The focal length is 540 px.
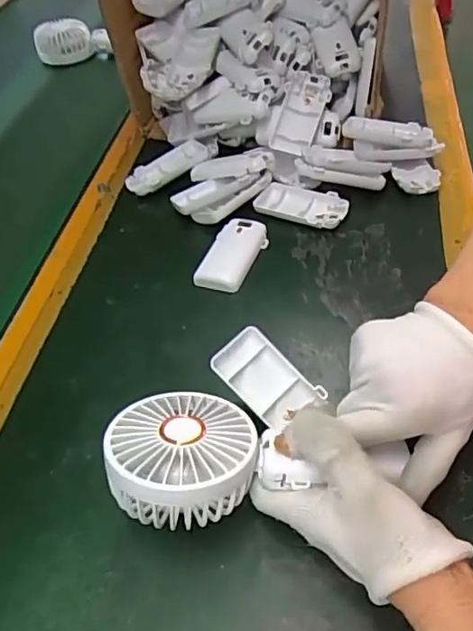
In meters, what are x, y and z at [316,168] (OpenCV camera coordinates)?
(0.084, -0.149, 0.558)

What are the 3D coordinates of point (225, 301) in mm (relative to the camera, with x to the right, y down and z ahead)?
(-8, -11, 501)

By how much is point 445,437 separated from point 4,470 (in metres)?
0.306

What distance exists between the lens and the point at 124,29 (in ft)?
2.097

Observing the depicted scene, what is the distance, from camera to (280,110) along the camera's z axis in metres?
0.605

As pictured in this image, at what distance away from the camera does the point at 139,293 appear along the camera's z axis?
0.519 metres

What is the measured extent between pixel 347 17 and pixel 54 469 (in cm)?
56.1

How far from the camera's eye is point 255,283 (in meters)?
0.510

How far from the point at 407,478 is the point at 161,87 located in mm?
490

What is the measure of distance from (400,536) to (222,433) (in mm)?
118

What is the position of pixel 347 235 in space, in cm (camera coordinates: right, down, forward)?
(11.2, -7.8, 53.4)

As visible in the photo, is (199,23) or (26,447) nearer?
(26,447)

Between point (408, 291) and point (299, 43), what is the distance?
12.70 inches

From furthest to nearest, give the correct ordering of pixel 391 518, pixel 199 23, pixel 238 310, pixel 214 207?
1. pixel 199 23
2. pixel 214 207
3. pixel 238 310
4. pixel 391 518

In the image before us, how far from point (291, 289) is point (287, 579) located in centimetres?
25.5

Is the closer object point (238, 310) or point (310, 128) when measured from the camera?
point (238, 310)

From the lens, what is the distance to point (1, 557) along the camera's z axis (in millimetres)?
353

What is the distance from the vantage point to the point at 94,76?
3.066ft

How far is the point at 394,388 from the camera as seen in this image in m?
0.298

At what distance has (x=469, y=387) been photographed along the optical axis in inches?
12.02

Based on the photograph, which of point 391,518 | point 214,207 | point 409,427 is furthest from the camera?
point 214,207

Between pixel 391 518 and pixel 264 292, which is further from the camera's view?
pixel 264 292

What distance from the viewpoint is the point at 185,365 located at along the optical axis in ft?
1.475
